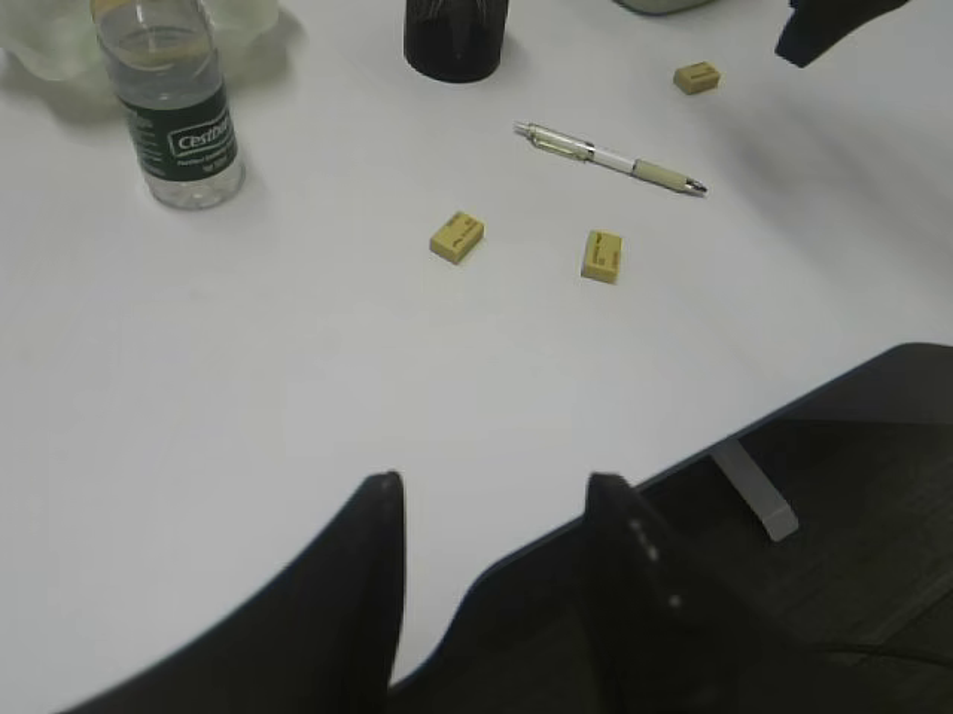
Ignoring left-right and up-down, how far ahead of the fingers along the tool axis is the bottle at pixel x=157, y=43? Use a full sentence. The bottle at pixel x=157, y=43 lies ahead of the gripper tips, along the gripper axis, by 30.4 centimeters.
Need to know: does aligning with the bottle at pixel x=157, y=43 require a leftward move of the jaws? yes
